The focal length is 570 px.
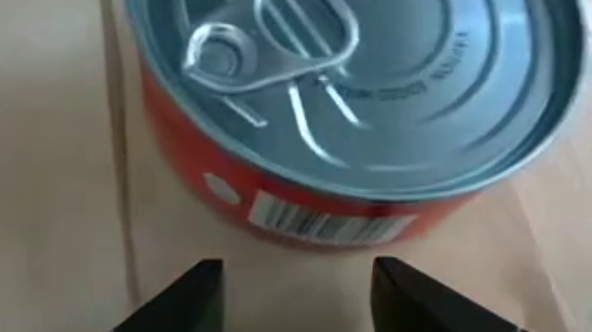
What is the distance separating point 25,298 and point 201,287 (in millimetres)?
41

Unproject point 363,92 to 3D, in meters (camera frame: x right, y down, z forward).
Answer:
(0.011, -0.012, 0.096)

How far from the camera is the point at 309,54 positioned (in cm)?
9.7

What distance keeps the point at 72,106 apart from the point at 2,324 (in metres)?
0.049

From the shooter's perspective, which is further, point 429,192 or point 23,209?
point 23,209

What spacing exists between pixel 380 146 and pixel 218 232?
0.043m

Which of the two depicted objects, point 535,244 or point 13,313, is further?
point 535,244

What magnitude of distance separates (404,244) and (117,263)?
6.1 centimetres

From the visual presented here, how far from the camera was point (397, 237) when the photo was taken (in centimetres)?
11.3

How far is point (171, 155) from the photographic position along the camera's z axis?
0.104m

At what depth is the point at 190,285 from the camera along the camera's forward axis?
0.089 m

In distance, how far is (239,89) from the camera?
91 mm

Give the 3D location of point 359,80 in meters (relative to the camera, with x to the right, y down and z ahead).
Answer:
(0.010, -0.014, 0.097)

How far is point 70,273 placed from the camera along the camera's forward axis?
0.356ft

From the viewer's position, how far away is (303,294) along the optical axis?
0.116m

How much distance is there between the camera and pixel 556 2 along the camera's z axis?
0.360 ft

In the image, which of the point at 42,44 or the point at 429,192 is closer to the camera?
the point at 429,192

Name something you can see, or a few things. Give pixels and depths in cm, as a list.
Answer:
- low red can [356, 42]: 9.9 cm
